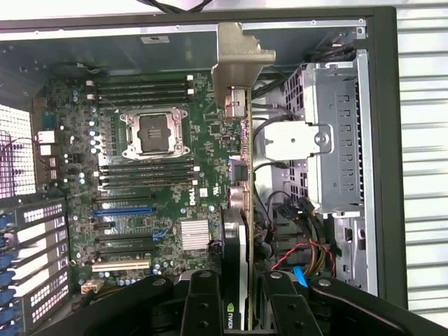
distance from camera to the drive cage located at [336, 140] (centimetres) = 35.2
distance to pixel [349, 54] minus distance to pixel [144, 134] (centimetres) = -11.2
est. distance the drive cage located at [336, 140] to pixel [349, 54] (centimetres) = 10.2
